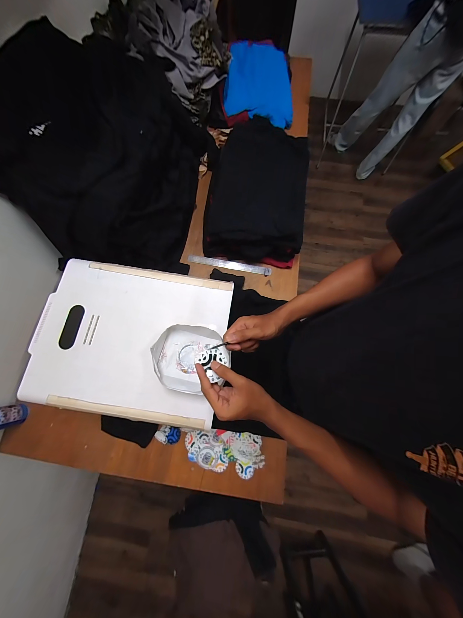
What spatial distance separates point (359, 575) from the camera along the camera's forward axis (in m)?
1.246

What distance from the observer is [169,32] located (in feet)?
2.676

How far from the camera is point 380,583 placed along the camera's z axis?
1.223 meters

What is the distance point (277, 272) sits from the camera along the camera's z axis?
0.798 m

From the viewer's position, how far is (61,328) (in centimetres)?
57.4

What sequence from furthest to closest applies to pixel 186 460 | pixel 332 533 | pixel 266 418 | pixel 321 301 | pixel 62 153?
pixel 332 533 > pixel 186 460 > pixel 62 153 > pixel 321 301 > pixel 266 418

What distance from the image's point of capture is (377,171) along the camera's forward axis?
1.918 meters

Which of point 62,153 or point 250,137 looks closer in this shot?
point 62,153

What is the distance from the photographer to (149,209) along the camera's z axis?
0.642m

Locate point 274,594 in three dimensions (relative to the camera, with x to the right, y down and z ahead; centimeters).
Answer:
(24.5, 164.1, 119.0)

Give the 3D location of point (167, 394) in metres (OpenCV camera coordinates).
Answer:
(-0.165, 0.220, 0.535)

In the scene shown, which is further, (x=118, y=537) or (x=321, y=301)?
(x=118, y=537)

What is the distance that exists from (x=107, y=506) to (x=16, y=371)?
3.922 ft

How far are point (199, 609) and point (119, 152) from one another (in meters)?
2.170

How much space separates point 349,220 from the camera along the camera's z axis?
5.840 ft

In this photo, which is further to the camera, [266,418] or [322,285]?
[322,285]

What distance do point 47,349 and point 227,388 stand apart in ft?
1.701

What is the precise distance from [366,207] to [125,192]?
2.036 meters

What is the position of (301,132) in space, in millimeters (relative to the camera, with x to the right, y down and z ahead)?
(351, -886, 1038)

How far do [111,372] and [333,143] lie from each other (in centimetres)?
254.9

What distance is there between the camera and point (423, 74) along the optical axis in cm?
132.1

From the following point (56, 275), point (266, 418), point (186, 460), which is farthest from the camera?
point (56, 275)

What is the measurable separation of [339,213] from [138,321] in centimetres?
189.7
